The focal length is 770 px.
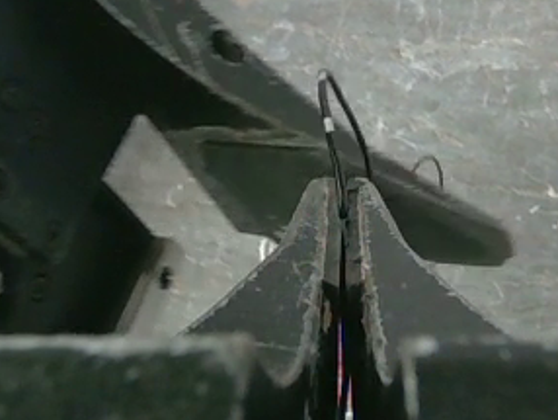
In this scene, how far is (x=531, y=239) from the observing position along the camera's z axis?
1.764ft

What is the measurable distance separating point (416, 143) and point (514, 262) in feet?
0.39

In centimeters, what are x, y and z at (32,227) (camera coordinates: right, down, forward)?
(-4.9, 0.3, 15.8)

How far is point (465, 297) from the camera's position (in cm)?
9.1

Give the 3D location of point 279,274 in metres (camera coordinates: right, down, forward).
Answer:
(0.000, 0.008, 0.101)

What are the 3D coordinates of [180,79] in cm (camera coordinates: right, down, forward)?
(-2.0, -2.8, 16.1)

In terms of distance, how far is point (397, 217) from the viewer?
6.71 inches

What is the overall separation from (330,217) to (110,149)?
0.211 ft

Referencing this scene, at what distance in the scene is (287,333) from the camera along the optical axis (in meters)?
0.08

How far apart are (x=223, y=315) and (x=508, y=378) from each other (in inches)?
2.17

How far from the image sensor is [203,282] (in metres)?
0.62

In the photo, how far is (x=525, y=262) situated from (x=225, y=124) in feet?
1.36

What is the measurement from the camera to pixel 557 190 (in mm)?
539

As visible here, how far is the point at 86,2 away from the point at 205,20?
0.03 metres

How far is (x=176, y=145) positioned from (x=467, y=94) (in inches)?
17.50

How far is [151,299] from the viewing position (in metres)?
0.20

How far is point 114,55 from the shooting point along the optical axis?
0.16 metres

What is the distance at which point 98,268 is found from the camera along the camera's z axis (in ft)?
0.64
